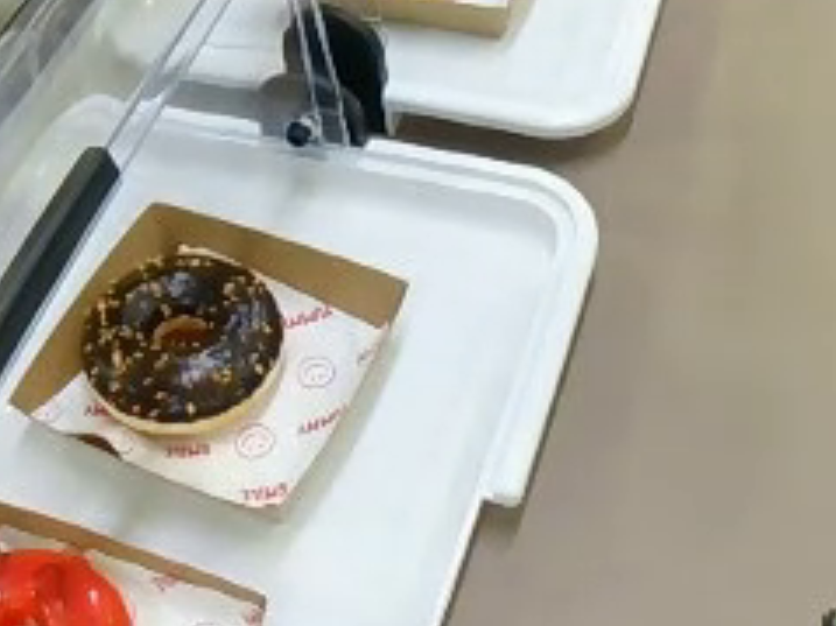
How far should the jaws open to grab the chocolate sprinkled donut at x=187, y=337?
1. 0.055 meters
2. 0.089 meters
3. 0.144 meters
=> 2.
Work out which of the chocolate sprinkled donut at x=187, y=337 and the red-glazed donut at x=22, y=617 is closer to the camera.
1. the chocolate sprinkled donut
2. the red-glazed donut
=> 2.
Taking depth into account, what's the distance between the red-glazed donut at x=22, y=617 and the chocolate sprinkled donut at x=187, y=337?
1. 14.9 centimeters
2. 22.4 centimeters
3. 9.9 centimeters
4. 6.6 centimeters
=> 1.
